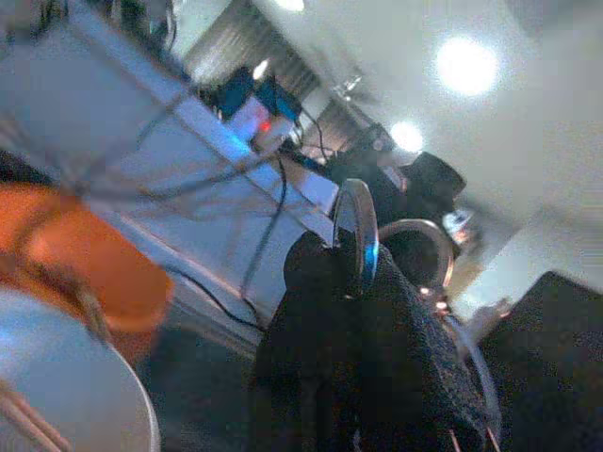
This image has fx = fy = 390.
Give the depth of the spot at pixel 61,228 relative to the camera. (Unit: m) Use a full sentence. The spot at pixel 61,228 has a depth from the camera of 0.402 m.
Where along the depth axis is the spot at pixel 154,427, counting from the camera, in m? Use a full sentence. The spot at pixel 154,427 appears at a camera distance of 0.224 m.
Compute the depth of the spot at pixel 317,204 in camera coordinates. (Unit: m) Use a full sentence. From where the picture was taken, the spot at pixel 317,204 is about 0.597 m away.
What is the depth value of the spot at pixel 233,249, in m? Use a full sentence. The camera sees the spot at pixel 233,249 at a depth of 0.604 m.
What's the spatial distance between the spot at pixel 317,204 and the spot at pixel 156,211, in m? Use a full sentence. The 3D distance between the spot at pixel 317,204 and the spot at pixel 156,211 comes to 0.239 m.
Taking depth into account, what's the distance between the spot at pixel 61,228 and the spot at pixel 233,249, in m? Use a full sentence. The distance from the spot at pixel 61,228 to the spot at pixel 233,249 is 0.251 m.
